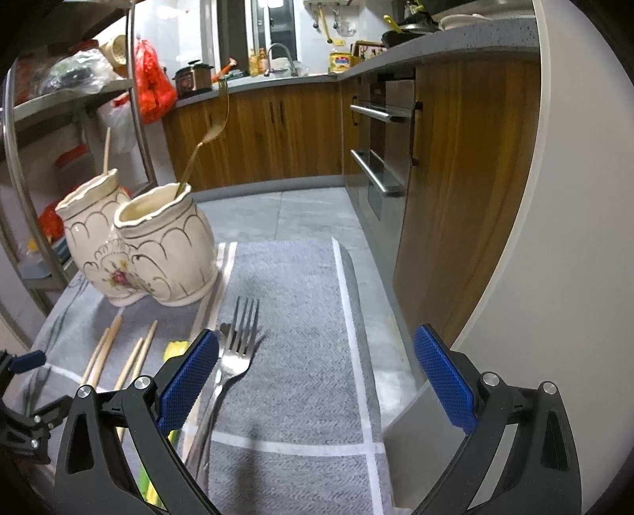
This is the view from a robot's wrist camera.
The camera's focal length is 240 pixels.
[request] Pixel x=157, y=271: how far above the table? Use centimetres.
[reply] Approximately 5 cm
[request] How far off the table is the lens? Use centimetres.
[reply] Approximately 16 cm
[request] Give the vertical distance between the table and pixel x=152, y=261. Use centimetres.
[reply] Approximately 6 cm
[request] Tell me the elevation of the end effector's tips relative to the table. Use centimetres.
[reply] Approximately 5 cm
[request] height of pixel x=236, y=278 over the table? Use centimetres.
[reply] Approximately 0 cm
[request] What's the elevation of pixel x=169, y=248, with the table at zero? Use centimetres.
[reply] Approximately 7 cm
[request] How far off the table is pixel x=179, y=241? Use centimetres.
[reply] Approximately 7 cm
